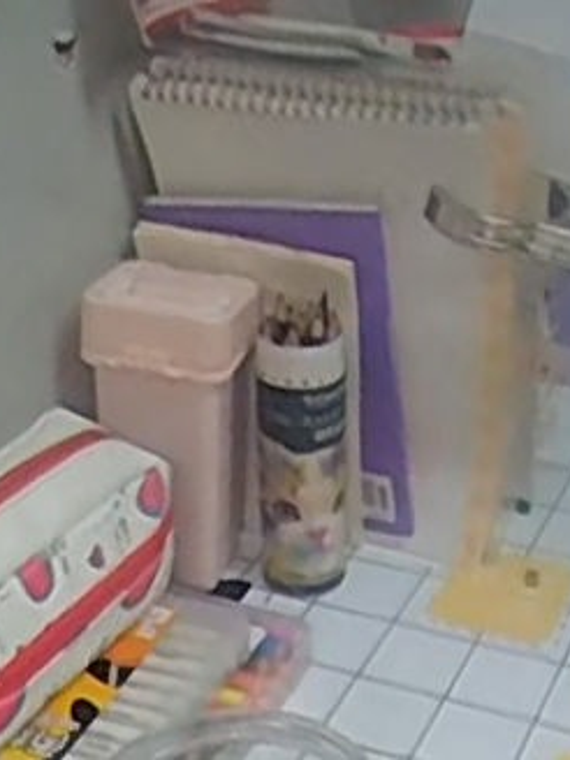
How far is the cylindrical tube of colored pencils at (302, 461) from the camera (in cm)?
76.7
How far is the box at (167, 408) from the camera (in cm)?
76.4
